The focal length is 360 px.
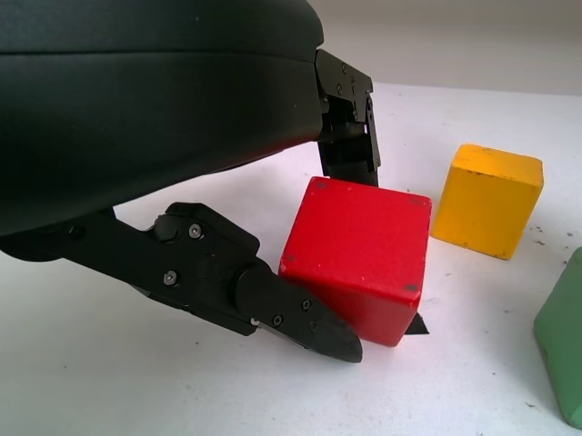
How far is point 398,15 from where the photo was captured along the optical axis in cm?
35.9

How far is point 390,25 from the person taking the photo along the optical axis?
1.186 feet

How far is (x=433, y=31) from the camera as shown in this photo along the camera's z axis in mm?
356

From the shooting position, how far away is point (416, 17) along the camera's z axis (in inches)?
14.08

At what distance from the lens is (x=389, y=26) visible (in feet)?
1.19

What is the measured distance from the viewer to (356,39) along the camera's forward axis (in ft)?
1.20

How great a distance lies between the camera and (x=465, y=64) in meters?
0.35

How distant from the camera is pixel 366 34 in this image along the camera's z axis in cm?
36.5
